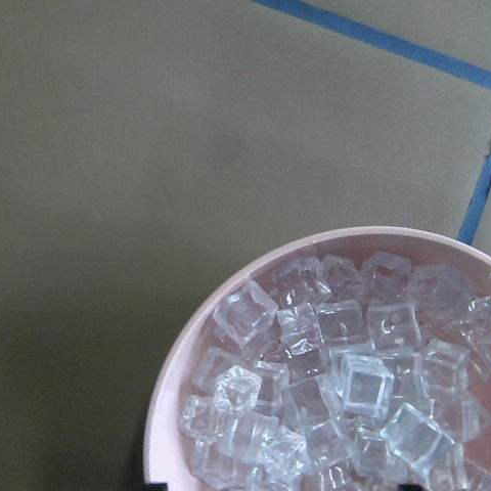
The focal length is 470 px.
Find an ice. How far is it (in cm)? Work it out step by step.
Pixel: (415, 439)
Opposite edges: (390, 418), (439, 459)
Apparent size = sqrt((439 - 390)^2 + (459 - 418)^2) = 64 px
Real size ≈ 3.3 cm
Depth = focal length * real size / apparent size = 470 * 3.3 / 64 = 24.2 cm
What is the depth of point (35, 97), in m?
0.294
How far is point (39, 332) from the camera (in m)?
0.302
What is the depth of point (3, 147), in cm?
29.5
